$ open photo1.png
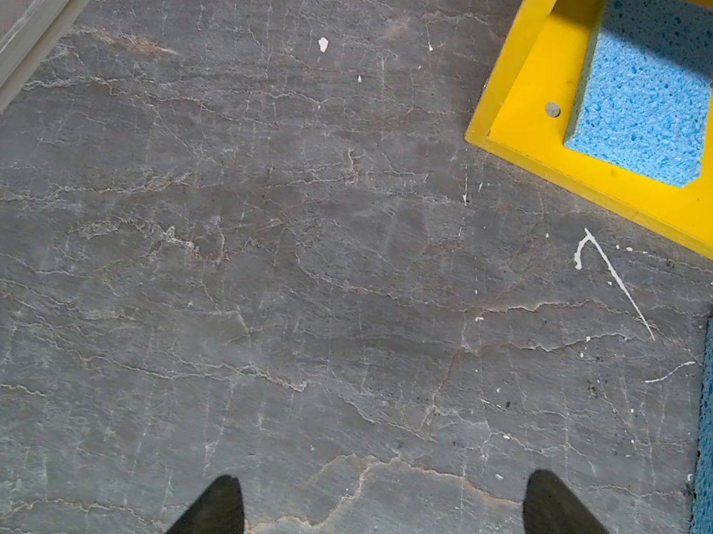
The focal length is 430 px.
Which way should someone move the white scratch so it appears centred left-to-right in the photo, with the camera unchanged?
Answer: Left.
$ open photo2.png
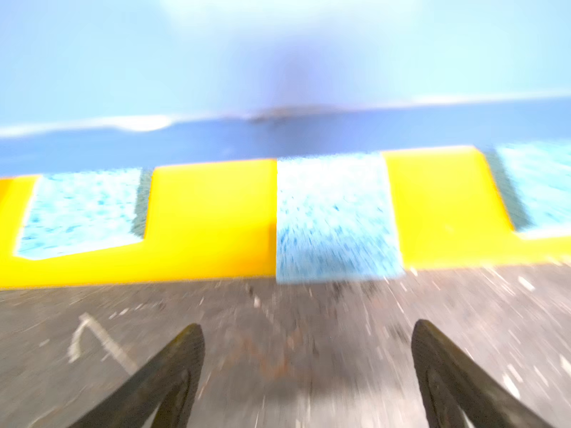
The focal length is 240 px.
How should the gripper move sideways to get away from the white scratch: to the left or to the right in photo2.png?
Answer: Left.
